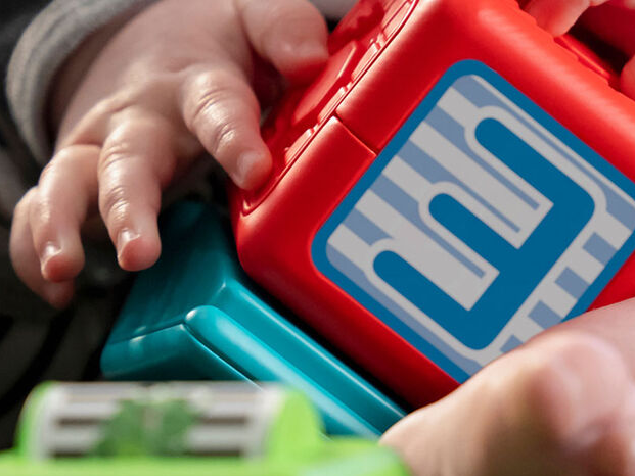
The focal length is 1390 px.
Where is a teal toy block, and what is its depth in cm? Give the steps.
Position in the image: (230, 329)
Edge pixels: (138, 276), (392, 423)
Span in the image = sqrt((392 - 138)^2 + (423 - 276)^2) = 293 px
Physical span ≈ 4.8 cm
Distance = focal length * physical span / span in the image = 1390 * 4.8 / 293 = 22.8 cm
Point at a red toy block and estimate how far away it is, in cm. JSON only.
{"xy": [460, 180], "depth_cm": 22.2}
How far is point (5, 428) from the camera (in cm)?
29.4
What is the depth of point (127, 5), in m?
0.30
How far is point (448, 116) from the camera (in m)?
0.22
